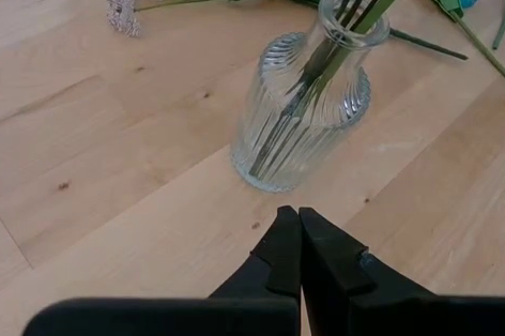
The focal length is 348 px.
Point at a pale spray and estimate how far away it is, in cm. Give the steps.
Location: (121, 3)
Edges: (109, 6), (134, 5)
Size in pixels = √((134 − 109)² + (6 − 5)²) = 25 px
Physical size ≈ 2.0 cm
Distance = focal length × physical size / size in pixels = 348 × 2.0 / 25 = 27.8 cm
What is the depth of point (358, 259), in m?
0.070
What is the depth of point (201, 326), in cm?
3.5
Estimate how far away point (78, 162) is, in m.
0.217
